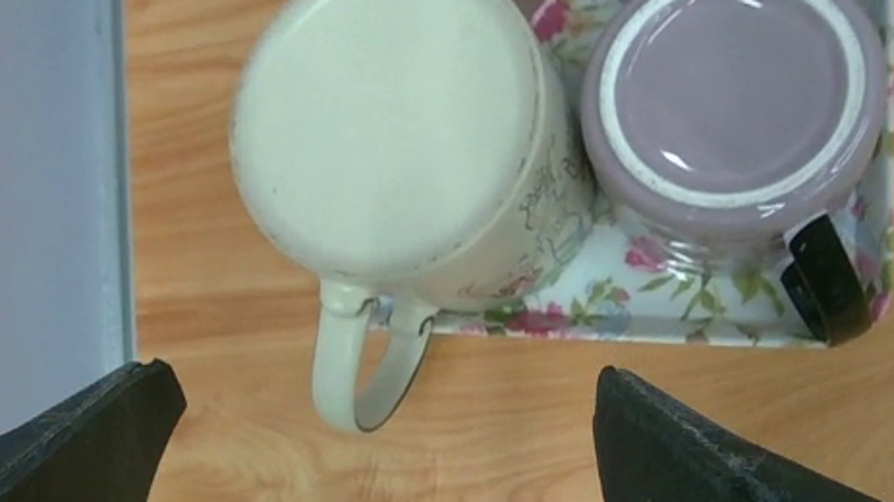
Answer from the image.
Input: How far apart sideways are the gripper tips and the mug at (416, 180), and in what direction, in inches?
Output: Right: 0.4 inches.
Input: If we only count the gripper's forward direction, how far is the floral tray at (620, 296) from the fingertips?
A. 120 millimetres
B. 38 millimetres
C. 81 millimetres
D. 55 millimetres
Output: A
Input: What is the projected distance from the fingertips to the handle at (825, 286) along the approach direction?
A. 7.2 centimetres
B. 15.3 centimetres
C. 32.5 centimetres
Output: A
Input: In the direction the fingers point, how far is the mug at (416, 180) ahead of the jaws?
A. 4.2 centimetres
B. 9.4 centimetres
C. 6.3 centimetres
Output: B
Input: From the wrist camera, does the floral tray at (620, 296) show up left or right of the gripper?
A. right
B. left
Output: A
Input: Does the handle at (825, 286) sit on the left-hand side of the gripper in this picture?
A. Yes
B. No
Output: B
